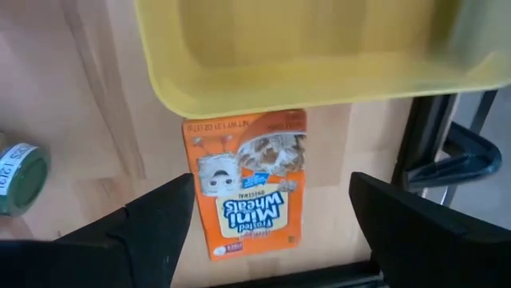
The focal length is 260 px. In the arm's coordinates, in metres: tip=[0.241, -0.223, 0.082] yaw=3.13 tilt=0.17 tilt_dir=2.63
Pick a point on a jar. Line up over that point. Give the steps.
Jar: at (24, 158)
Where the gripper would land: (249, 115)
Error right in the picture ≈ -0.141 m
Error up in the picture ≈ -0.014 m
Picture right, in the arm's axes = (cos(yaw), sin(yaw)) = (cos(3.13), sin(3.13)) = (-1.000, 0.012)
Picture up, in the arm's axes = (-sin(yaw), cos(yaw)) = (-0.012, -1.000)
Move = error right · picture right + error up · picture up = -0.141 · (-1.000, 0.012) + (-0.014) · (-0.012, -1.000) = (0.141, 0.012) m
New position = tip + move = (0.241, -0.223) + (0.141, 0.012) = (0.382, -0.211) m
Distance to move = √(0.141² + 0.012²) = 0.142 m
Lined up before the move (within 0.02 m)? 0.142 ≥ 0.02, so no
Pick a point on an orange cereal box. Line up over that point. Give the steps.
Orange cereal box: at (245, 149)
Where the gripper would land: (249, 115)
Error right in the picture ≈ -0.007 m
Error up in the picture ≈ -0.009 m
Picture right, in the arm's axes = (cos(yaw), sin(yaw)) = (cos(3.13), sin(3.13)) = (-1.000, 0.012)
Picture up, in the arm's axes = (-sin(yaw), cos(yaw)) = (-0.012, -1.000)
Move = error right · picture right + error up · picture up = -0.007 · (-1.000, 0.012) + (-0.009) · (-0.012, -1.000) = (0.007, 0.009) m
New position = tip + move = (0.241, -0.223) + (0.007, 0.009) = (0.248, -0.214) m
Distance to move = √(0.007² + 0.009²) = 0.011 m
Lined up before the move (within 0.02 m)? 0.011 < 0.02, so yes
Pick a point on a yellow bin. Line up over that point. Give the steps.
Yellow bin: at (247, 56)
Where the gripper would land: (249, 115)
Error right in the picture ≈ 0.000 m
Error up in the picture ≈ 0.041 m
Picture right, in the arm's axes = (cos(yaw), sin(yaw)) = (cos(3.13), sin(3.13)) = (-1.000, 0.012)
Picture up, in the arm's axes = (-sin(yaw), cos(yaw)) = (-0.012, -1.000)
Move = error right · picture right + error up · picture up = 0.000 · (-1.000, 0.012) + 0.041 · (-0.012, -1.000) = (0.000, -0.041) m
New position = tip + move = (0.241, -0.223) + (0.000, -0.041) = (0.241, -0.264) m
Distance to move = √(0.000² + (-0.041)²) = 0.041 m
Lined up before the move (within 0.02 m)? 0.041 ≥ 0.02, so no
